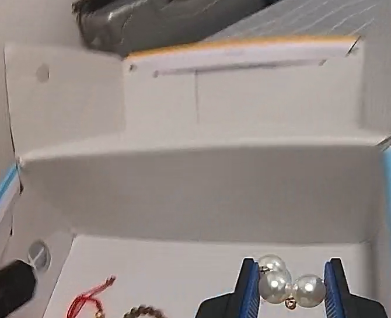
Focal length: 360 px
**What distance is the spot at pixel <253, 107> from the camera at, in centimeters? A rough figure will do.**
The spot at pixel <253, 107> appears at a camera distance of 47cm.

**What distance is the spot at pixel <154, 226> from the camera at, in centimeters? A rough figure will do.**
The spot at pixel <154, 226> appears at a camera distance of 34cm.

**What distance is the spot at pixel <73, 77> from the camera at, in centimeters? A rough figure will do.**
The spot at pixel <73, 77> appears at a camera distance of 42cm.

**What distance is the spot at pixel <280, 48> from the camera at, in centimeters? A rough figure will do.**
The spot at pixel <280, 48> appears at a camera distance of 44cm.

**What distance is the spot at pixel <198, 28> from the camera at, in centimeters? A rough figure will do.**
The spot at pixel <198, 28> appears at a camera distance of 82cm.

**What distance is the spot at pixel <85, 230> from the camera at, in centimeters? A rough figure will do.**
The spot at pixel <85, 230> appears at a camera distance of 39cm.

